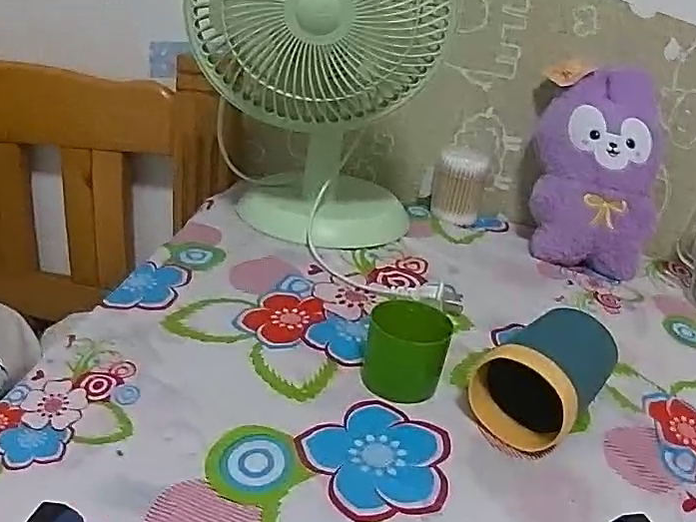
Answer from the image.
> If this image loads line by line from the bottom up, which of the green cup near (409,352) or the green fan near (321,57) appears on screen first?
the green cup
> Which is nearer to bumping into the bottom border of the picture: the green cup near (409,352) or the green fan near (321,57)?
the green cup
